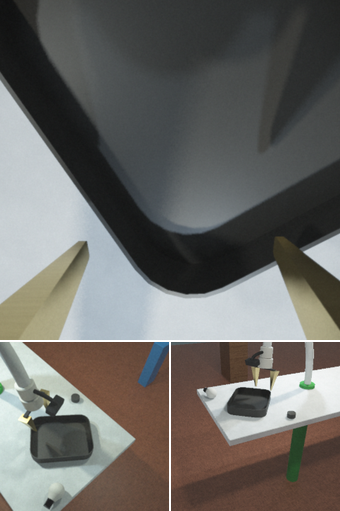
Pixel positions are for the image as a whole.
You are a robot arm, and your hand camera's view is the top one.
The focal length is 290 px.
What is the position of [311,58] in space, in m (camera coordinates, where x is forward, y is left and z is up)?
(0.169, -0.085, 0.067)

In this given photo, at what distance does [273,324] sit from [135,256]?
0.123 metres

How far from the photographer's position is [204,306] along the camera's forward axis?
0.216 m

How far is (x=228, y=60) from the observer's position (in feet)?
0.573

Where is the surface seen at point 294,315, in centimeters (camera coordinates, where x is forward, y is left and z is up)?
(20.9, -9.2, -10.8)

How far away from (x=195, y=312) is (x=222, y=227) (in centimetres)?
7.3

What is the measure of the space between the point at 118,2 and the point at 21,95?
0.080 m

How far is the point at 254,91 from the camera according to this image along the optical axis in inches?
6.96

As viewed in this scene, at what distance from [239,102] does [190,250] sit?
0.108 metres

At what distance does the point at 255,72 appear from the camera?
17.4cm

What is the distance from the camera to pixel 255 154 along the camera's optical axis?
0.185 metres

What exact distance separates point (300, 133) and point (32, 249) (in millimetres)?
210

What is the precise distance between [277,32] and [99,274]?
206 mm

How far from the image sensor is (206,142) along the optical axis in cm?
18.7

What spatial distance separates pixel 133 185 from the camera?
199 mm

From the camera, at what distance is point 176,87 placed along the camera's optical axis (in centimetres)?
18.2

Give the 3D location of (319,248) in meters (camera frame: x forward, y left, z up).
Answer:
(0.196, -0.104, -0.055)

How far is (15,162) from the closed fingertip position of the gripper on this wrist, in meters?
0.140

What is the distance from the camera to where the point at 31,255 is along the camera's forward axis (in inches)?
8.81
